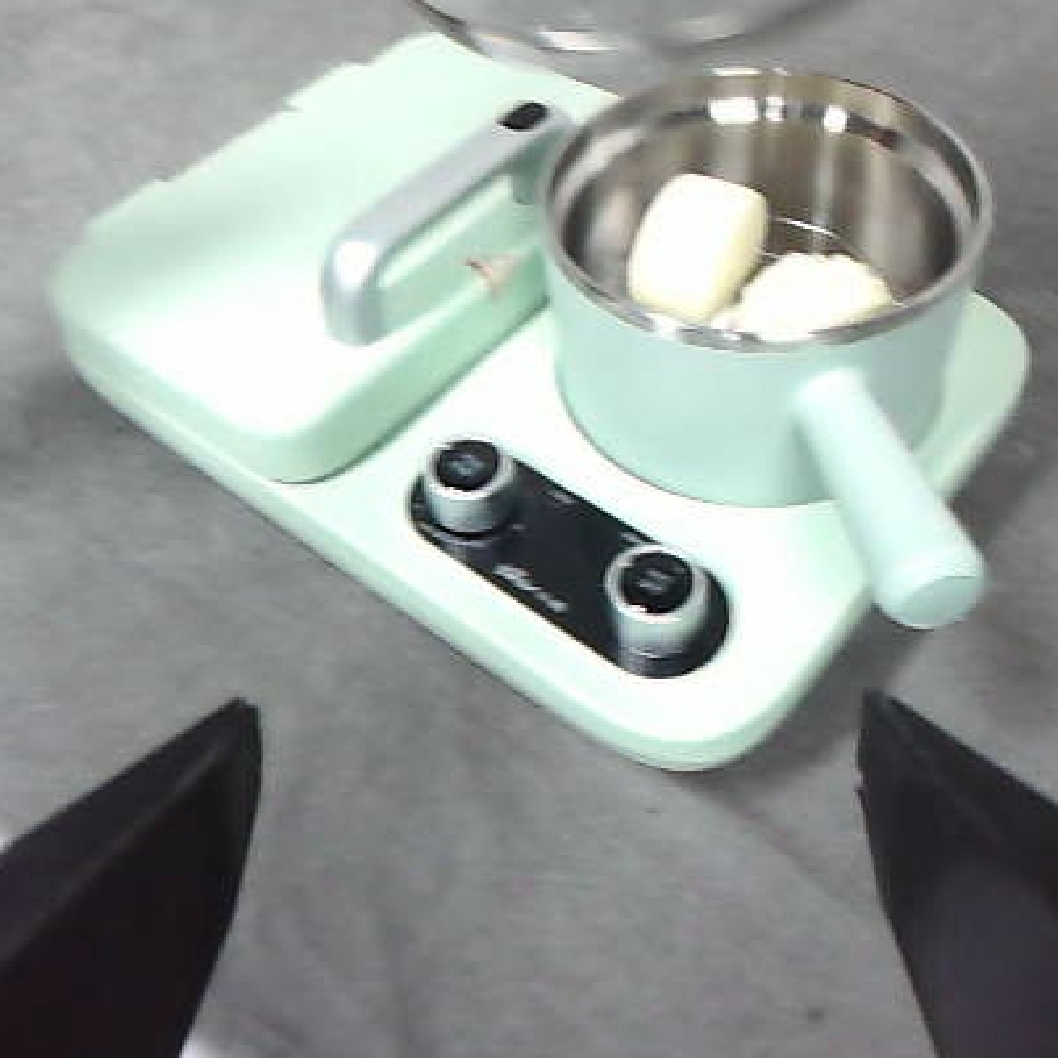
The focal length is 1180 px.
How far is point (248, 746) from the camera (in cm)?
12.0
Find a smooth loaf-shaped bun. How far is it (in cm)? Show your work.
Position in the image: (701, 232)
Opposite edges: (640, 229), (755, 267)
Size in pixels = sqrt((755 - 640)^2 + (267 - 229)^2) = 121 px
Real size: about 4.6 cm
Depth = focal length * real size / size in pixels = 1180 * 4.6 / 121 = 44.9 cm
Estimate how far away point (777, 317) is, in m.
0.403
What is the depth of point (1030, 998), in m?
0.086
